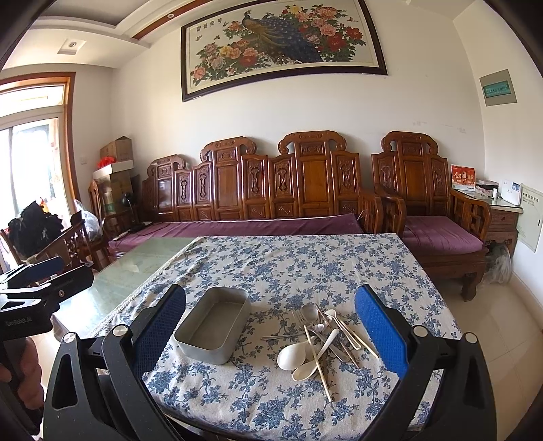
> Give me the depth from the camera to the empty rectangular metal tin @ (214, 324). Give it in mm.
around 477 millimeters
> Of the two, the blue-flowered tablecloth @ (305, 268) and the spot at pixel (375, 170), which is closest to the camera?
the blue-flowered tablecloth @ (305, 268)
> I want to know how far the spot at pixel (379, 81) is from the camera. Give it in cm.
around 117.6 centimeters
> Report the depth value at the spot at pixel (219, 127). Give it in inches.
around 64.0 inches
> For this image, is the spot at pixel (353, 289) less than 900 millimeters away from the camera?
yes
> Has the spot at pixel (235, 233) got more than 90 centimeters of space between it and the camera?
yes
